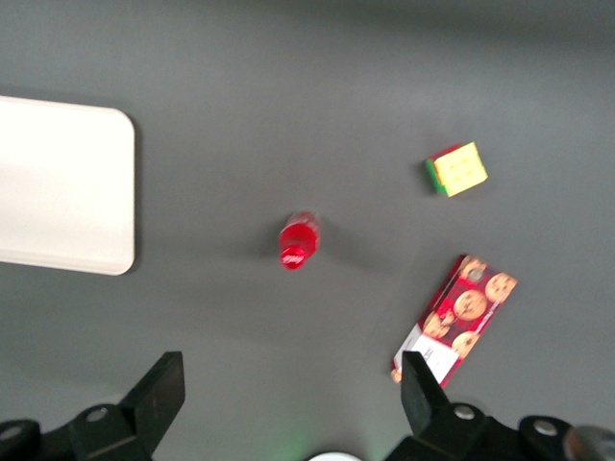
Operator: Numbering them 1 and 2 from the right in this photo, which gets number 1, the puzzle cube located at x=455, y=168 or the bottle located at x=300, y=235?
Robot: The puzzle cube
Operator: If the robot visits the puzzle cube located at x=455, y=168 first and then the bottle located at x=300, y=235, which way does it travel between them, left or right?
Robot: Left
